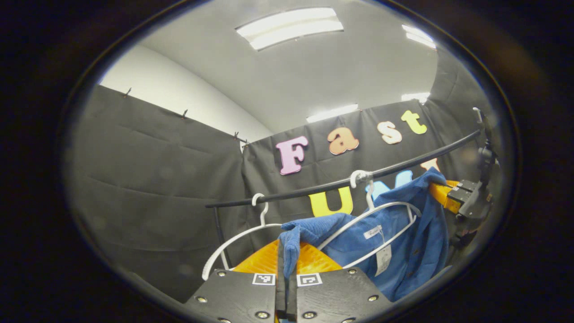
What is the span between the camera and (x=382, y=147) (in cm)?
86.5

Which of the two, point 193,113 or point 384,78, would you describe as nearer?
point 193,113

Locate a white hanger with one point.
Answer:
(371,210)

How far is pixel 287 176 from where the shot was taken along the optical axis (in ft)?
3.625

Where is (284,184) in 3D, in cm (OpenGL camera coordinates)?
(-1.3, -18.9, -108.3)

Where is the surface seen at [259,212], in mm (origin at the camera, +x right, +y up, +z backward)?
(-206, -436, -1027)

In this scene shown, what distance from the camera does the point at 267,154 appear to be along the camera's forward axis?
1250 mm

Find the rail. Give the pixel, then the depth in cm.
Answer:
[340,183], 27.4 cm

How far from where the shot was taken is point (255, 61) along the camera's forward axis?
154.6cm

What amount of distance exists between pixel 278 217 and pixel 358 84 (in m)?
2.523

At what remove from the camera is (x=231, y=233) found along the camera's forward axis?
0.858 meters

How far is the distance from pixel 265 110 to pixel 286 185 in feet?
6.674

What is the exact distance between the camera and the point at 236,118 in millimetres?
2009

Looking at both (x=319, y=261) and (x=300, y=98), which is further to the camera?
(x=300, y=98)

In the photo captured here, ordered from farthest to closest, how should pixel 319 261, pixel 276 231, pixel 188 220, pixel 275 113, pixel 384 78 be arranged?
1. pixel 275 113
2. pixel 384 78
3. pixel 276 231
4. pixel 188 220
5. pixel 319 261

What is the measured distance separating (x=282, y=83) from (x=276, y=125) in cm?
117.6

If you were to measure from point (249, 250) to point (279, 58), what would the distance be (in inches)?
99.85

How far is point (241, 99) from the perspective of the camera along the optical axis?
224.1 centimetres

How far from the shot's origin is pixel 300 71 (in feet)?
5.780
